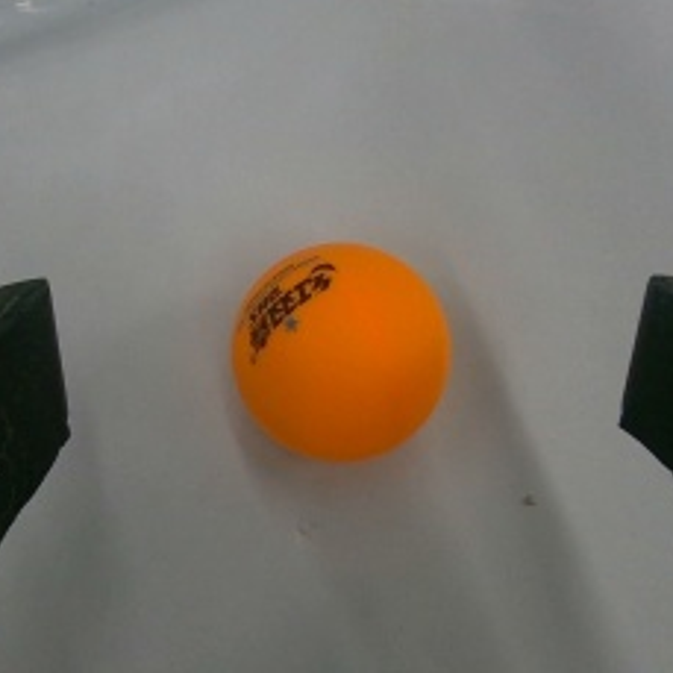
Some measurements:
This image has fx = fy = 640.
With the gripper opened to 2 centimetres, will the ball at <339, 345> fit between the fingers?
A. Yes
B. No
B
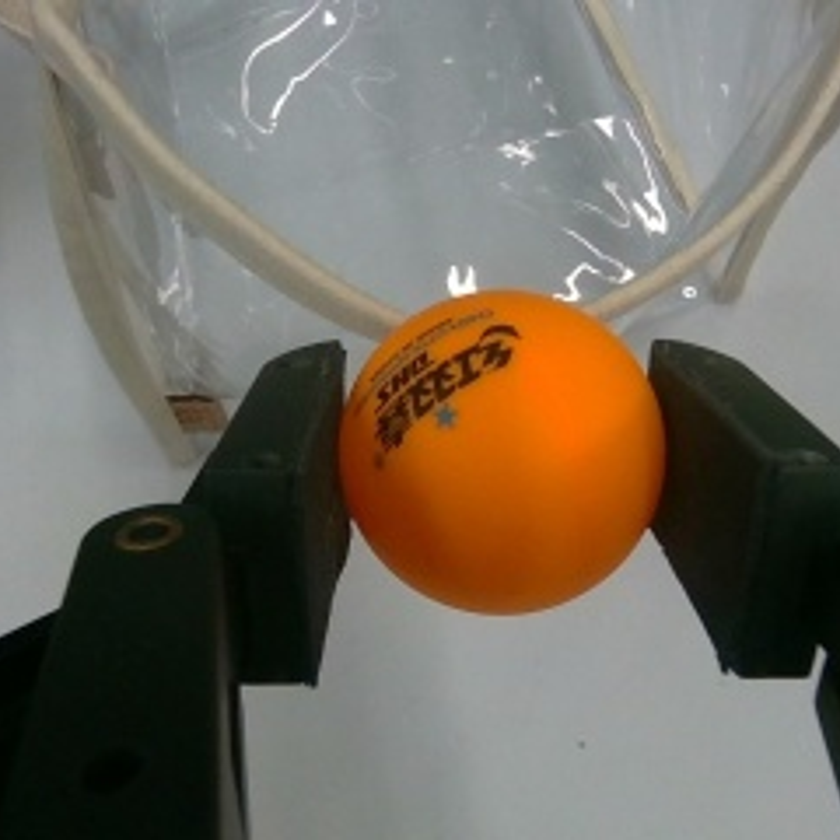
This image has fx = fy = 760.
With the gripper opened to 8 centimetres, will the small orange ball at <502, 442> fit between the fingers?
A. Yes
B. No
A
